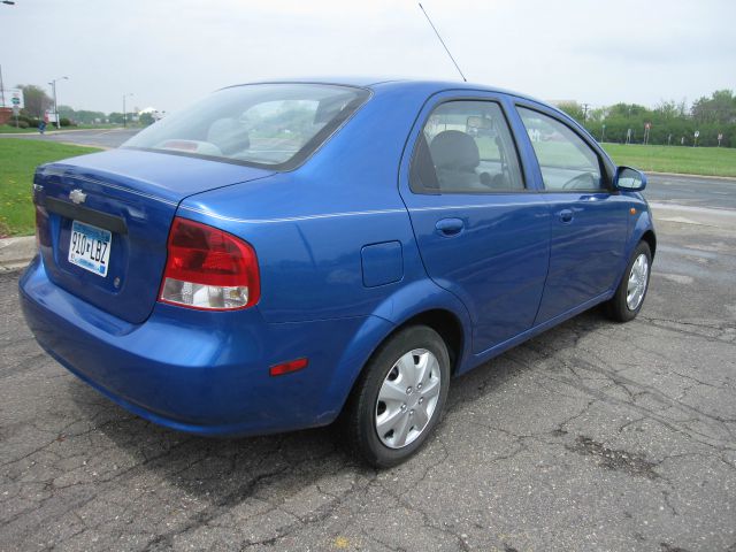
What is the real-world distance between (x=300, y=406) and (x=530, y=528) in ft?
3.22

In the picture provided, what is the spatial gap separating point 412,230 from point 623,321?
118 inches

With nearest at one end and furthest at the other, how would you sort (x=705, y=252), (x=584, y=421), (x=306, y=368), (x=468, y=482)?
(x=306, y=368) < (x=468, y=482) < (x=584, y=421) < (x=705, y=252)

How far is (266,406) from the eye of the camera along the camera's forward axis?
218cm

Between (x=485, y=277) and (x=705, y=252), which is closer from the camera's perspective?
(x=485, y=277)

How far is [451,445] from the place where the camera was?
9.52ft

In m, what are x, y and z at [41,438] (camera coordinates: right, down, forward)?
(-1.48, 0.74, 2.79)

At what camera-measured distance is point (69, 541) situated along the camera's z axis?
7.02 ft

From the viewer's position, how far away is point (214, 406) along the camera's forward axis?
2066 millimetres

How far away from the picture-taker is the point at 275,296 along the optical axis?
6.75 feet

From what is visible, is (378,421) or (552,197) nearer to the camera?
(378,421)

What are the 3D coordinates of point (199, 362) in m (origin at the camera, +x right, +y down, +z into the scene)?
(-0.55, 0.28, 2.00)

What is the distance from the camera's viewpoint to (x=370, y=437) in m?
2.52

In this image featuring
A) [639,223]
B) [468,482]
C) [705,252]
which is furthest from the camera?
[705,252]

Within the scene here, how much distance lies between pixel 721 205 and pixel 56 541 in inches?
599

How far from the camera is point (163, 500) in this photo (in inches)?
93.8

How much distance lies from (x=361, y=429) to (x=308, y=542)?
47 centimetres

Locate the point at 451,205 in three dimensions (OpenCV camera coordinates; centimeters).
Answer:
(37, -31, 271)

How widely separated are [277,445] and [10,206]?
6.55 m

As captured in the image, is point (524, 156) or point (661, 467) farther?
point (524, 156)

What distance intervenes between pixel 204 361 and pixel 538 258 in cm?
198

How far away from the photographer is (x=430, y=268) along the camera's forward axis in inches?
101

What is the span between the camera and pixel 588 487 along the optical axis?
2605 millimetres
